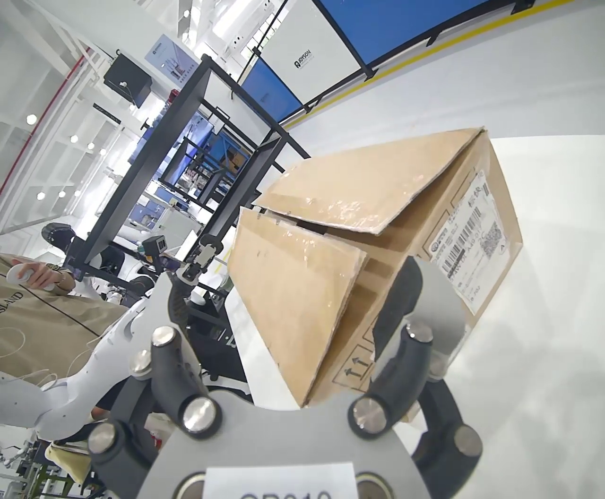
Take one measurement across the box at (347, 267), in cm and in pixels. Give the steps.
True span ~ 27.9 cm
Edge pixels: (252, 319), (505, 183)
Span in pixels = sqrt((505 - 252)**2 + (319 - 183)**2) = 287 px
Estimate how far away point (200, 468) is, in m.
0.056
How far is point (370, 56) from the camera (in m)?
2.320
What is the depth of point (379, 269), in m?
0.171
